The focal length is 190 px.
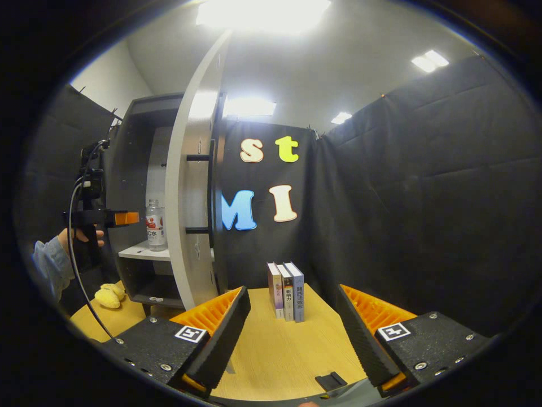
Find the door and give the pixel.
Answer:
[189, 186]

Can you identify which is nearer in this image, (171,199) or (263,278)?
(171,199)

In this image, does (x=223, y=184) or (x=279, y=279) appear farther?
(x=223, y=184)

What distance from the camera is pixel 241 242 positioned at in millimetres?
1121

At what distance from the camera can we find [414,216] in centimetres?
58.3

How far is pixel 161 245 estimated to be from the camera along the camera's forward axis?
0.573 meters

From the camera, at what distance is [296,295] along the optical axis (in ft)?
1.791

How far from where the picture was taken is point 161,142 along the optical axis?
704 millimetres

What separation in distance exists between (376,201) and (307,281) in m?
0.782

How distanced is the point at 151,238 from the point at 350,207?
1.016 m

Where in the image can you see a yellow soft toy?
(109, 297)

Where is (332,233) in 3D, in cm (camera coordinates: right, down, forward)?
(39.8, 21.9, 111.7)

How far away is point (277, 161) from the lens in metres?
1.291

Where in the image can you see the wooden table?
(279, 356)

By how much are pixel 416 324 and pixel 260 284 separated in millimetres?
1157

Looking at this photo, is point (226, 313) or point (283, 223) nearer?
point (226, 313)

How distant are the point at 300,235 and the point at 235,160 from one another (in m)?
0.729

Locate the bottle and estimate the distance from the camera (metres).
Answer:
(155, 225), 0.574 metres

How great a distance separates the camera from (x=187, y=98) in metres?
0.172

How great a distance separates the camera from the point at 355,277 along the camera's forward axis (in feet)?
2.861

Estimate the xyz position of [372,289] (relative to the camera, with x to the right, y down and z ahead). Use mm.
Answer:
(520, 514, 751)
